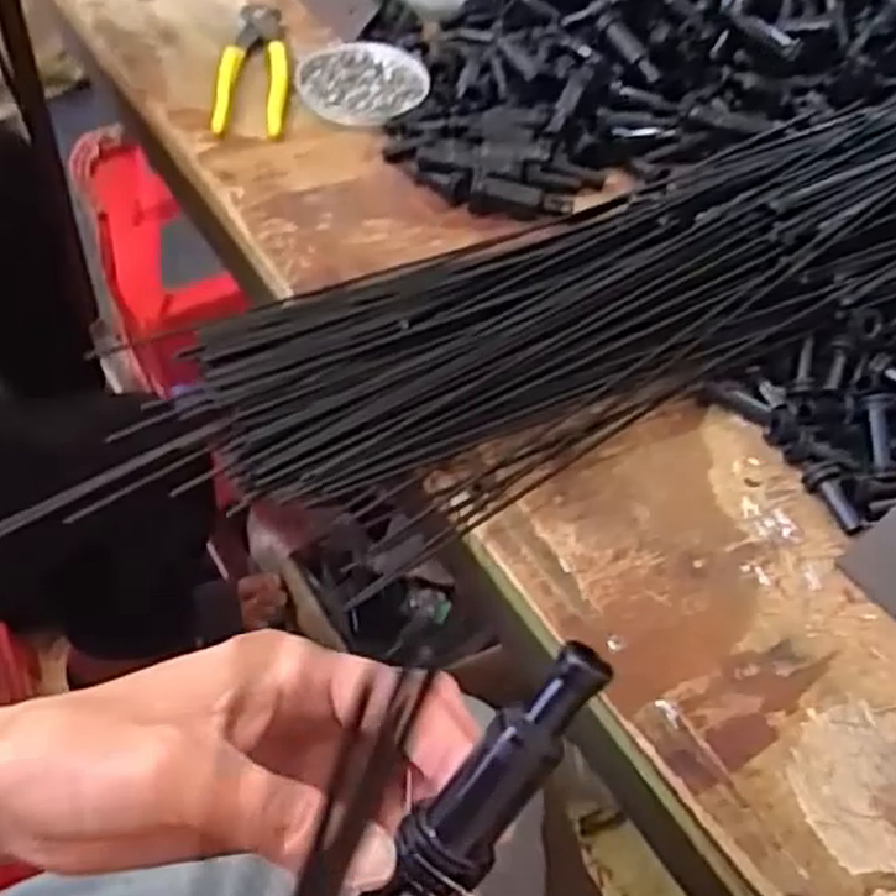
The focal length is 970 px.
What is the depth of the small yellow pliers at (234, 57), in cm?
70.6
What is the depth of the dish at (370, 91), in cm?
69.5
